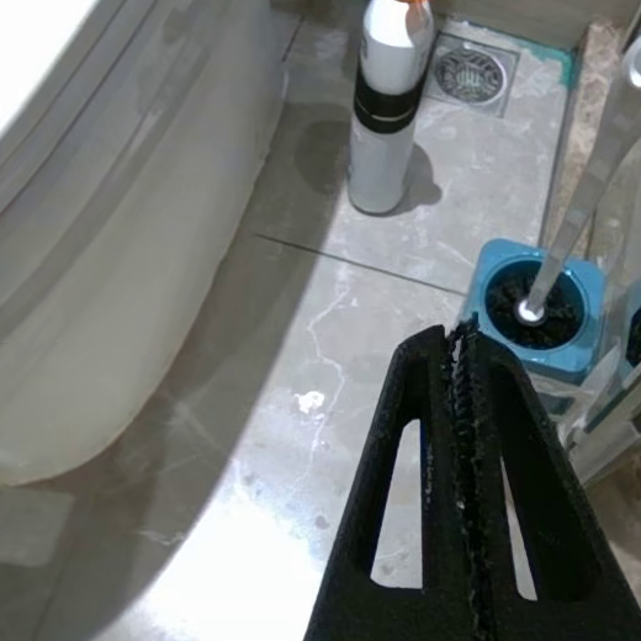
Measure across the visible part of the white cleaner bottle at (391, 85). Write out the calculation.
Actual size: about 5.6 cm
Edges: (357, 79), (422, 91)
Size in pixels = sqrt((422 - 357)^2 + (91 - 79)^2) = 66 px
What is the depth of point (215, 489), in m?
0.707
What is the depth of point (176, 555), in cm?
68.5
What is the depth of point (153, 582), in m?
0.676
